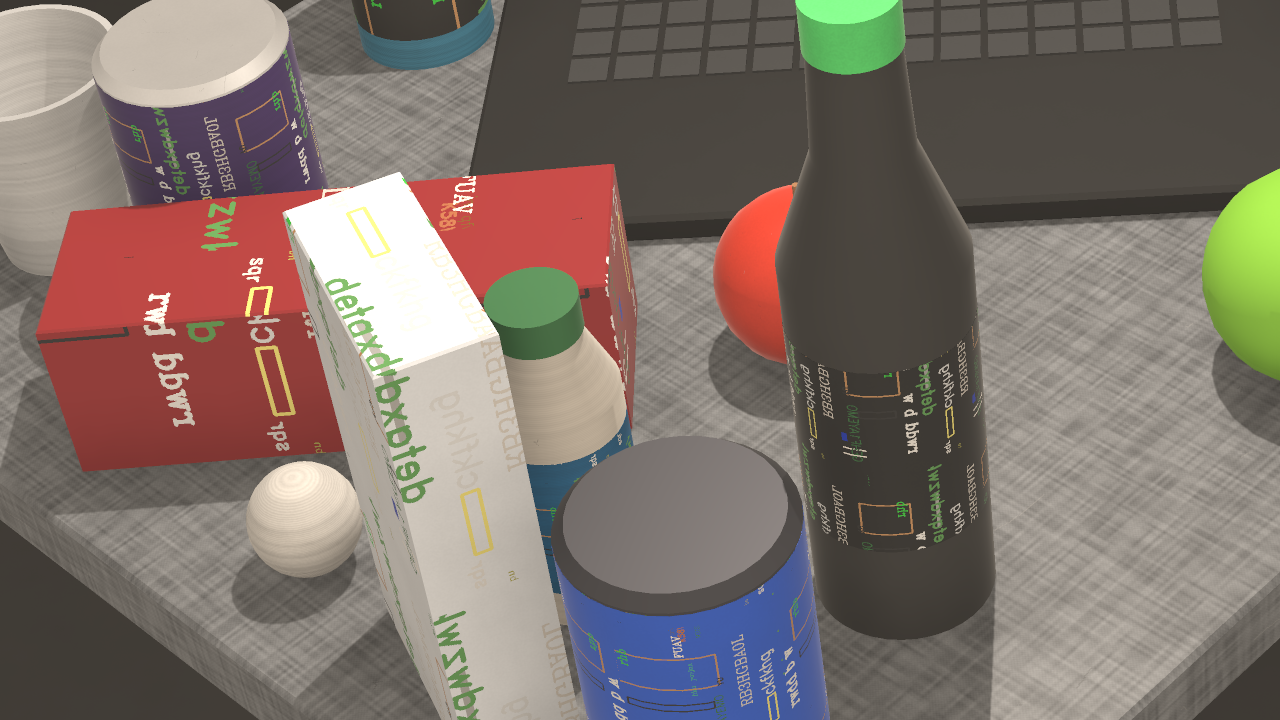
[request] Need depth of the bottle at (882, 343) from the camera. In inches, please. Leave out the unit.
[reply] 33.8
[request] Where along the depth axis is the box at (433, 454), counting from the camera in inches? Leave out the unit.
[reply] 32.7
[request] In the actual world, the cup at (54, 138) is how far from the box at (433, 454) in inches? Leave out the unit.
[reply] 13.1
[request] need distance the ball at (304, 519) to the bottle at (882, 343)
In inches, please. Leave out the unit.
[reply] 8.8
